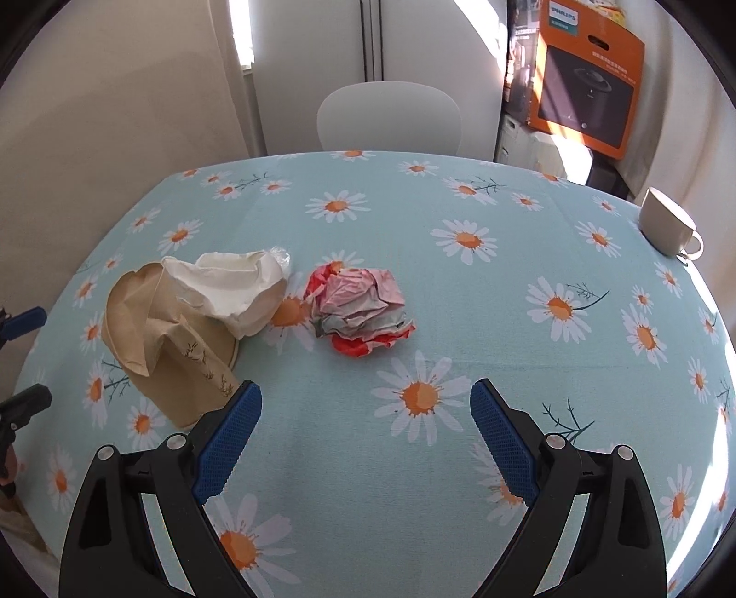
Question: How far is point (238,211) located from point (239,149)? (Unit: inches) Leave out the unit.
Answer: 21.6

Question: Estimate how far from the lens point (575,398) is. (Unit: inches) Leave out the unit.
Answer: 5.3

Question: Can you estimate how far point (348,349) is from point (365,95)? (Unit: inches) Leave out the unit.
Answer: 29.3

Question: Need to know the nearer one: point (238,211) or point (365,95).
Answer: point (238,211)

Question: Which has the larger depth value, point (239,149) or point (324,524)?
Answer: point (239,149)

